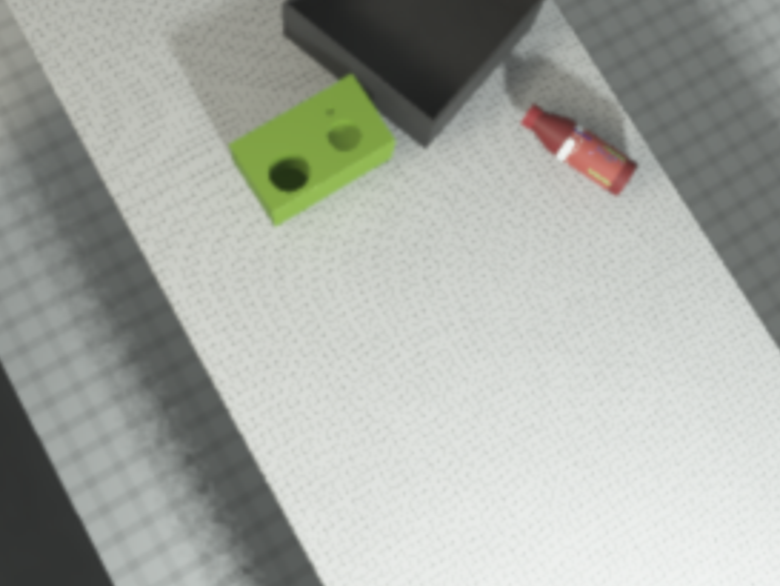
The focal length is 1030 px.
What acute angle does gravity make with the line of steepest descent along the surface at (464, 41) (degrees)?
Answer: 90
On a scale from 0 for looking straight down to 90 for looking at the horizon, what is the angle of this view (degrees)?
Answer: 12
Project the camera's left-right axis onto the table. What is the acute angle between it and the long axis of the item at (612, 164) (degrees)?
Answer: 34
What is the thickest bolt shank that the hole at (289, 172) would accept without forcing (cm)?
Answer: 4.5
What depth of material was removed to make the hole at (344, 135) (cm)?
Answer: 1.2
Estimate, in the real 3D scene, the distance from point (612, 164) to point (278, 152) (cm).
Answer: 37.3
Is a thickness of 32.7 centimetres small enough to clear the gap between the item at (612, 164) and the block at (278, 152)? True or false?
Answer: false
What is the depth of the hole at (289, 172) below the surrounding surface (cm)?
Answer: 5.5
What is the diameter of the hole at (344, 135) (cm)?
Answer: 3.6
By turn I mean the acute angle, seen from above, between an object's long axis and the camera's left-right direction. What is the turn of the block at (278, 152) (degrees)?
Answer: 33
